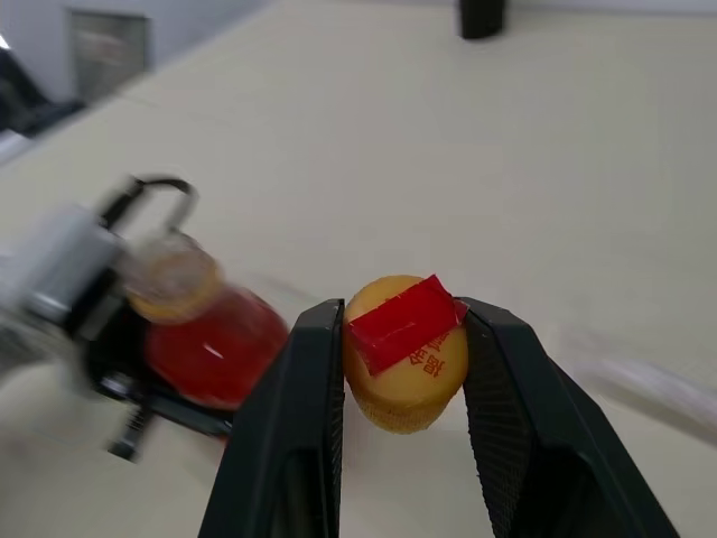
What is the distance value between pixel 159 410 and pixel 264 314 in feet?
0.220

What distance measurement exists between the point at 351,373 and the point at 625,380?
8.80 inches

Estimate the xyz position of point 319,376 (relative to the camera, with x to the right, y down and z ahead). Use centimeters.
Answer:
(-0.5, 1.7, 6.8)

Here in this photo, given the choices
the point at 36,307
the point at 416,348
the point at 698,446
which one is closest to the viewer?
the point at 416,348

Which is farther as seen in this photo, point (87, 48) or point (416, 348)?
point (87, 48)

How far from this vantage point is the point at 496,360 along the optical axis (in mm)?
74

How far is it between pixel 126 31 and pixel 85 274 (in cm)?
91.9

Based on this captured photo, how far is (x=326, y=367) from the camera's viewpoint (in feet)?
0.230

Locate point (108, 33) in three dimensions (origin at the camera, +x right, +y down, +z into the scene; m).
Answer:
(-0.497, -0.482, 0.902)

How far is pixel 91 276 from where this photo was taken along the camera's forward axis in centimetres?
16.5

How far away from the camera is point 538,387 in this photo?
6.6 cm

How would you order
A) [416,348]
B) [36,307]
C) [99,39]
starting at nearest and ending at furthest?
[416,348]
[36,307]
[99,39]

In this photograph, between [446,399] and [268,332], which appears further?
[268,332]

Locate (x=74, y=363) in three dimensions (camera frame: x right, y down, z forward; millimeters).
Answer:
(-123, 42, 196)

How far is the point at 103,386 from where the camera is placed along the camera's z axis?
20.0cm

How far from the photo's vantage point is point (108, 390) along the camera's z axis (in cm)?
20.1

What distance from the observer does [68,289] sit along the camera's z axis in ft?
0.526

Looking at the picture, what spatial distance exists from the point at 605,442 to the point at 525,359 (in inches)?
0.61

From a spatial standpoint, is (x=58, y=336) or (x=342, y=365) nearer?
(x=342, y=365)

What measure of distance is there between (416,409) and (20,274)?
0.497 feet

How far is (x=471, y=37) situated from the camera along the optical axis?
1.865 feet

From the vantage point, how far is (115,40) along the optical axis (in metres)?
0.895

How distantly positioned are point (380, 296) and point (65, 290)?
0.130m
